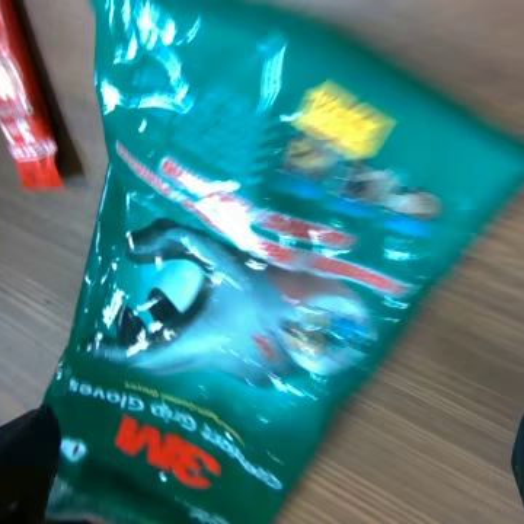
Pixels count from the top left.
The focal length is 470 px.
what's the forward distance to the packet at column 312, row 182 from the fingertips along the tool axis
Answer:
Estimated 2.6 inches.
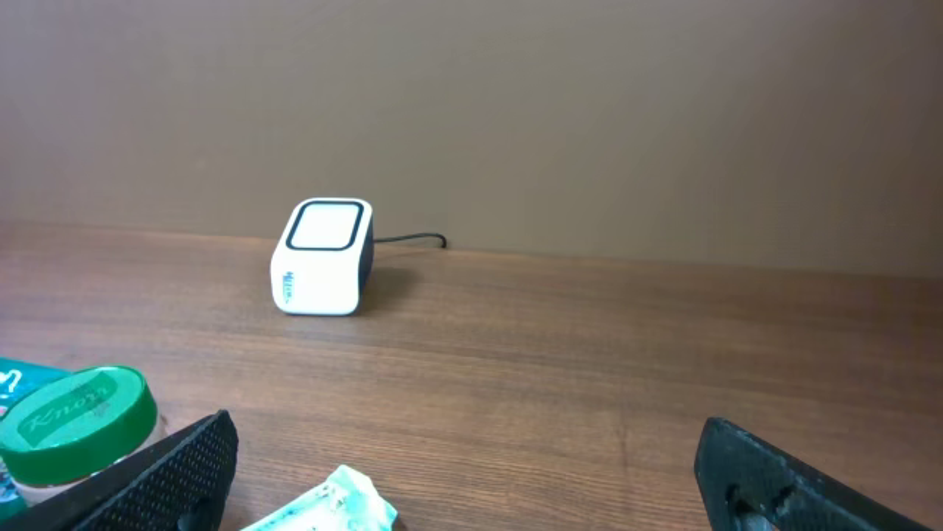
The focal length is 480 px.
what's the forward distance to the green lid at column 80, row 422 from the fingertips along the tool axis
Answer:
Estimated 4.4 inches.
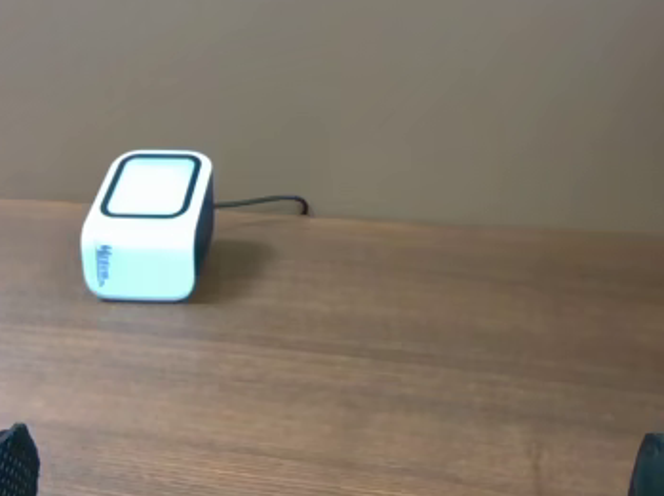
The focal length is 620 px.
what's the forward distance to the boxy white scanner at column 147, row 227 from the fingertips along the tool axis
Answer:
Estimated 14.4 inches.
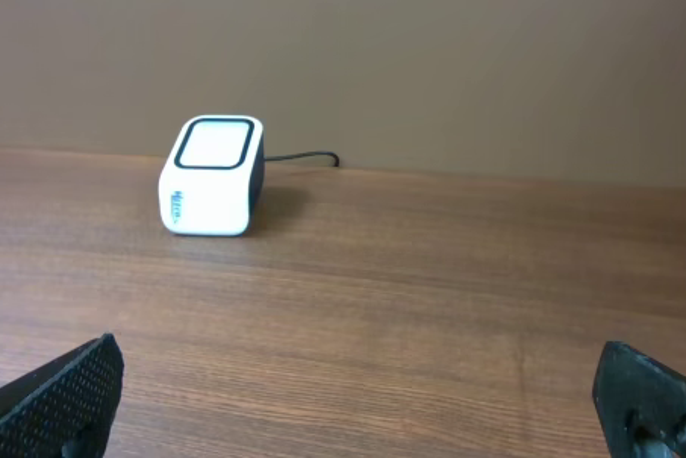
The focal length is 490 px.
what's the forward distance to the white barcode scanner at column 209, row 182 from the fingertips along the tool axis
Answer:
Estimated 14.2 inches.
